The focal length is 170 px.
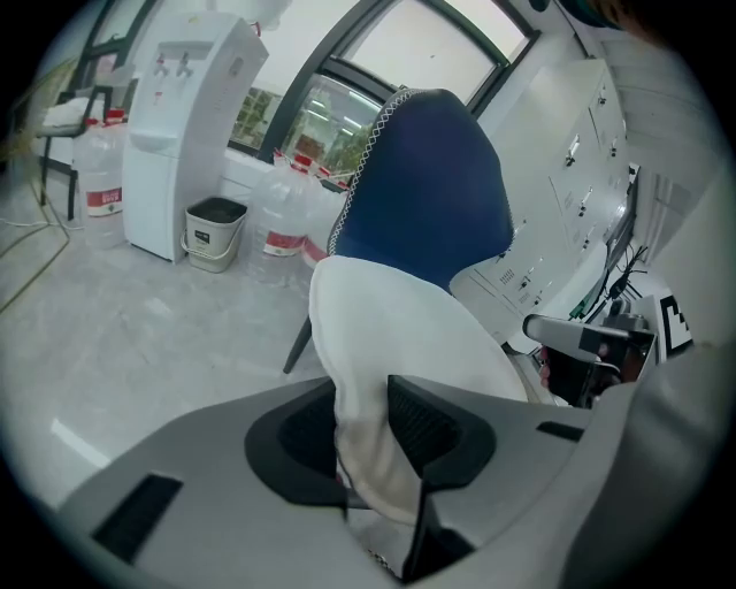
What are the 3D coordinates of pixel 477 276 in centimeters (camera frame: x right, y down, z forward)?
(44.6, -5.6, 62.9)

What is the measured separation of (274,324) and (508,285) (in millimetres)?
1053

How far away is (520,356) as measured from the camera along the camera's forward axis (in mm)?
1254

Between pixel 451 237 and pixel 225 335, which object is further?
pixel 225 335

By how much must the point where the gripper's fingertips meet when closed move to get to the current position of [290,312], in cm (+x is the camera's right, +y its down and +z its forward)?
(-33.5, 4.0, 59.3)

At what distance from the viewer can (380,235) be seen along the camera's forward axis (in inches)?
13.40

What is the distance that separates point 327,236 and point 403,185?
0.442 meters

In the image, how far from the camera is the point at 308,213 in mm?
602

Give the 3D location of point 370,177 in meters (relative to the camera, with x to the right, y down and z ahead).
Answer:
(0.006, -0.181, 0.249)

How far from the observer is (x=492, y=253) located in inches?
16.51

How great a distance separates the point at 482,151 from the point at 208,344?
0.941 metres

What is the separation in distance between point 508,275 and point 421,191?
0.653m

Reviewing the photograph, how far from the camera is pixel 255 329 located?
1.877 feet

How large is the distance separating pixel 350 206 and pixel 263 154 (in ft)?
3.202

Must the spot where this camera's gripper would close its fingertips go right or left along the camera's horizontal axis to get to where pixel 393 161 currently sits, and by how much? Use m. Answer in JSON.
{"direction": "right", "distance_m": 0.034}

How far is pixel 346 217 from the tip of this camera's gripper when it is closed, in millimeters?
270

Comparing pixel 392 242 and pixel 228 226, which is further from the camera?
pixel 228 226

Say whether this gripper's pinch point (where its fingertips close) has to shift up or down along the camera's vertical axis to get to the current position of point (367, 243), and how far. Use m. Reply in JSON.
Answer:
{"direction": "up", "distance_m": 0.150}

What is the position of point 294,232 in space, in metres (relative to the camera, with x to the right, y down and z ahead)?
(-0.275, -0.221, 0.620)

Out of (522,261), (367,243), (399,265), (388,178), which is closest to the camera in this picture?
(388,178)

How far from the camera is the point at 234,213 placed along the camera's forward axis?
25.33 inches

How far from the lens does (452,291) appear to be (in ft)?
2.177

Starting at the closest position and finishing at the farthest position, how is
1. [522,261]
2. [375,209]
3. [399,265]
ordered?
[375,209] → [399,265] → [522,261]

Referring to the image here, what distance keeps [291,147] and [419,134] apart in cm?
104.1

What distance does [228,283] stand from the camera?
609 mm

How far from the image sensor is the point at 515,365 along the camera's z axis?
1157 millimetres

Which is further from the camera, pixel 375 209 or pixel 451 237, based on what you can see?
pixel 451 237
